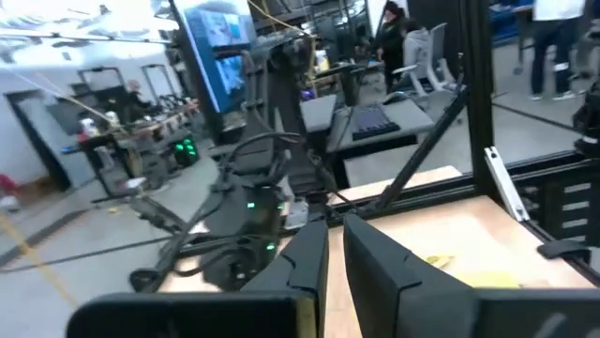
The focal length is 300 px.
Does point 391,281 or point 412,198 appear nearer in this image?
point 391,281

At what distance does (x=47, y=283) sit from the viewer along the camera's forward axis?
8.594ft

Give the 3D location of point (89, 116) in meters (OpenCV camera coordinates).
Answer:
(-2.730, -0.705, 3.853)

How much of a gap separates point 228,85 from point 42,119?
5136 millimetres

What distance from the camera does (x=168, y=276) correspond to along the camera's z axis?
0.680 meters

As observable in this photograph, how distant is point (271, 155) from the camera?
1.430ft

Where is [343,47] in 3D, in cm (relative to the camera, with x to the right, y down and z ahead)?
(50.2, -151.3, 368.2)

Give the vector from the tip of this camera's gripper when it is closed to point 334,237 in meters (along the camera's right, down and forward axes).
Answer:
(0.058, 0.121, 0.544)

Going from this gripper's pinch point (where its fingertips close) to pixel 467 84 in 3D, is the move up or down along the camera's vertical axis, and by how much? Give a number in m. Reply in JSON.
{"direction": "up", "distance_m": 0.183}

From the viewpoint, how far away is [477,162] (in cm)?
62.2

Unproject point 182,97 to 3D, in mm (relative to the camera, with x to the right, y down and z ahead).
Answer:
(-2150, -1337, 5415)

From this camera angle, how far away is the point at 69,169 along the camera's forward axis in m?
4.887

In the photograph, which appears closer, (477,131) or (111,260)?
(477,131)

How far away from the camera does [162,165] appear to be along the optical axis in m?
4.523

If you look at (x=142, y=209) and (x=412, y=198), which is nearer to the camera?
(x=412, y=198)

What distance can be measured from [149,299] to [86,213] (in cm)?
512.7

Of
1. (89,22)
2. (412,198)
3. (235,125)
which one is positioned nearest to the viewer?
(412,198)

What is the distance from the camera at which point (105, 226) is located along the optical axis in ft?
11.562

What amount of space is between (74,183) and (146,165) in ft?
5.255

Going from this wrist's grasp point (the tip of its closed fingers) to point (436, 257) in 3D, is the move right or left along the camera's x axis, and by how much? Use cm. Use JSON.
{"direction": "right", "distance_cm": 21.4}

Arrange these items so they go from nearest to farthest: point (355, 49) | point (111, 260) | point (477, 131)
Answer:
point (477, 131), point (111, 260), point (355, 49)

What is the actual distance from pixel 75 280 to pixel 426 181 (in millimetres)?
3011

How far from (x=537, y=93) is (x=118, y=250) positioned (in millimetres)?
4833

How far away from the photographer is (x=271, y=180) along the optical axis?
1.372ft

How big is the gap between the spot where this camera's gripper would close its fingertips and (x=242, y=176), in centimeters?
33.5

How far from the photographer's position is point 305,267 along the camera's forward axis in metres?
0.068

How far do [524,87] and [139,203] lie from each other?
461.3 centimetres
